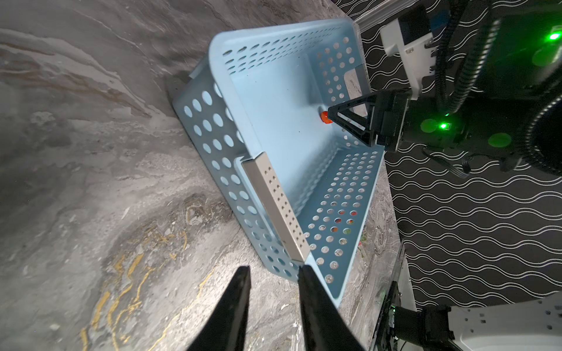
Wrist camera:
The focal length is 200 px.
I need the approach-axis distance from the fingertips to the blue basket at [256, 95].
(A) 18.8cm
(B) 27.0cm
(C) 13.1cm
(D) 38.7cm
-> A
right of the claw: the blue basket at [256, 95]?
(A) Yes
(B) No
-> B
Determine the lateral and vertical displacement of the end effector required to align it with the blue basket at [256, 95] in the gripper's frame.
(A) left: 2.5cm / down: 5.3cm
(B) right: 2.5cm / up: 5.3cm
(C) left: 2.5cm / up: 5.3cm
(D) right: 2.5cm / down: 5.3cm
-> C
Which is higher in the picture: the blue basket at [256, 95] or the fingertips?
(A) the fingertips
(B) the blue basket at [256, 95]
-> B
